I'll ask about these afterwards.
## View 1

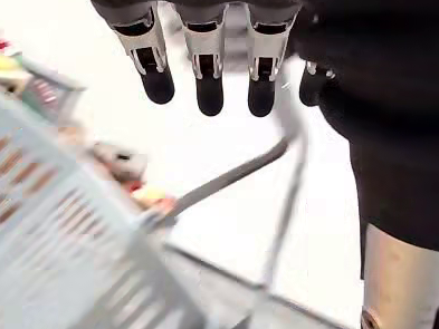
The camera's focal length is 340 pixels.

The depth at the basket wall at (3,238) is 29.2 cm.
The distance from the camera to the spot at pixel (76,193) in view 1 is 30.2 cm.
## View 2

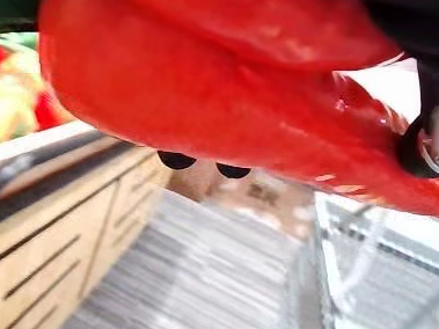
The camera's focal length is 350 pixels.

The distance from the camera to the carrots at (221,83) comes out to 7.1 cm.
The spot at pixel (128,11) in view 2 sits 6.1 cm from the camera.
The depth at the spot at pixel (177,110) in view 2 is 7.2 cm.
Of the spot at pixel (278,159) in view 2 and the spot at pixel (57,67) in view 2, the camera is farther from the spot at pixel (278,159) in view 2.
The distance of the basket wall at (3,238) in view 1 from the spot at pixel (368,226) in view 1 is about 29.8 cm.
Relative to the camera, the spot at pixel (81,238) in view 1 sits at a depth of 28.3 cm.
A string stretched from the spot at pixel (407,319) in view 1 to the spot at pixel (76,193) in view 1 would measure 27.2 cm.
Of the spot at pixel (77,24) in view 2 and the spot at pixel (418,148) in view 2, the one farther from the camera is the spot at pixel (418,148) in view 2.
